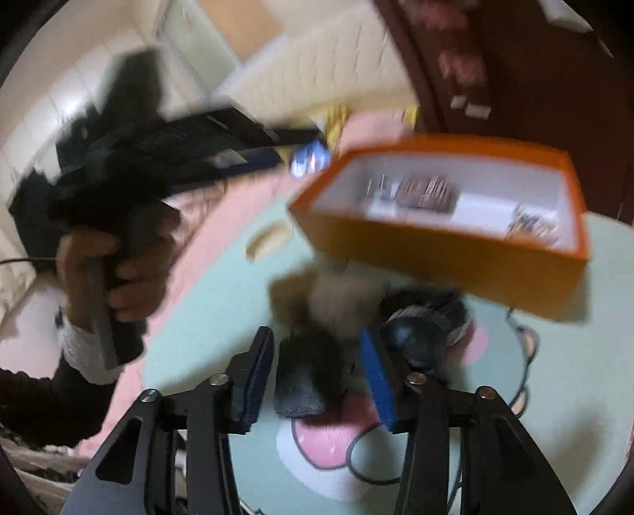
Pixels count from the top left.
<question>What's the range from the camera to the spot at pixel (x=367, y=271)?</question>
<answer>21.8 cm</answer>
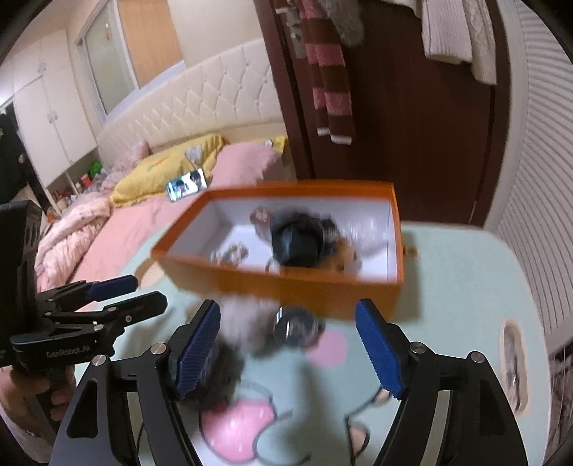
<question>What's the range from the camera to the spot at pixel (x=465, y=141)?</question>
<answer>52.0 cm</answer>
